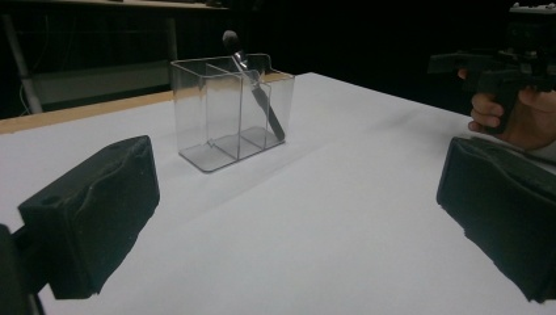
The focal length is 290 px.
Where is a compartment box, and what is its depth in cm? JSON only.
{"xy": [231, 112], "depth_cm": 28.4}
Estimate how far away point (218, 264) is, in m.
0.199
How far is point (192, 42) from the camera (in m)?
1.913
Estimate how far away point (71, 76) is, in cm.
147.7
